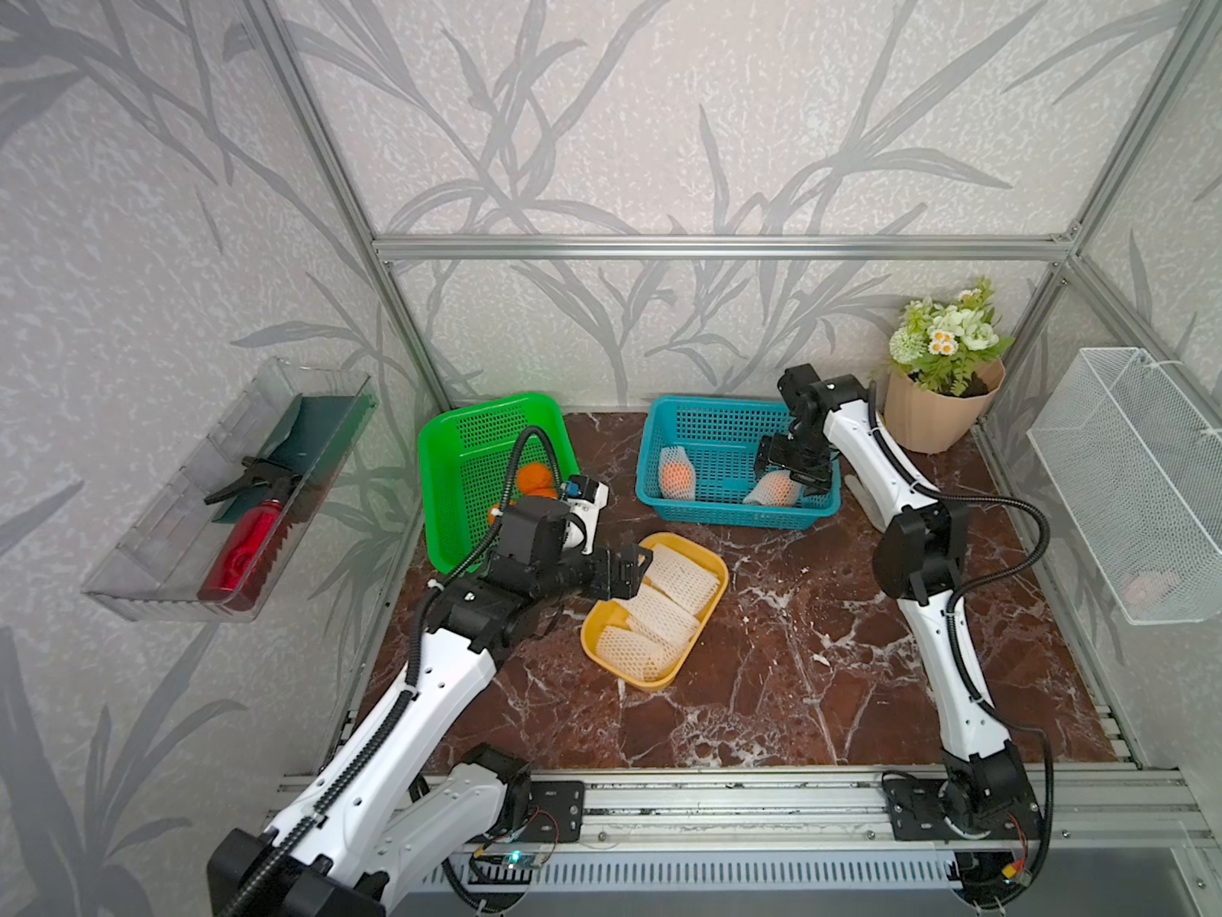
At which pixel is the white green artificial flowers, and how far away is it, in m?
(949, 346), 0.886 m
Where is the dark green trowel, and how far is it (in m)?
(330, 429), 0.704 m
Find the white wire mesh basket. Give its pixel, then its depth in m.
(1191, 537), 0.617 m
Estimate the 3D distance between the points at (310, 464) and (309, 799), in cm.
39.0
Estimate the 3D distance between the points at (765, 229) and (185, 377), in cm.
82.9
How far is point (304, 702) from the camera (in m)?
0.831
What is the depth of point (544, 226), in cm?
95.1
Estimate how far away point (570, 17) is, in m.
0.735
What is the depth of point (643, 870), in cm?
71.4
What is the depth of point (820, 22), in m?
0.741
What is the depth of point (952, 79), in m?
0.795
